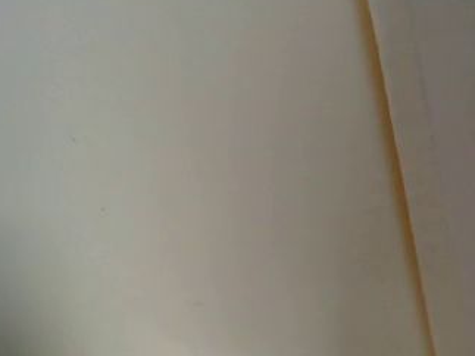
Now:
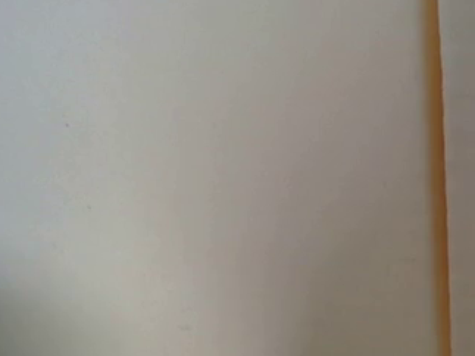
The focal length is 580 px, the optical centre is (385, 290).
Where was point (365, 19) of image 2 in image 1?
out of view
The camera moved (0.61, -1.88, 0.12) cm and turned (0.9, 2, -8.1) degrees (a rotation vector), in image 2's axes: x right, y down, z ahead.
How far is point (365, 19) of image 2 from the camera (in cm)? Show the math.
Same point in image 1: out of view, so can't triangulate
Depth ≈ 7.0 cm
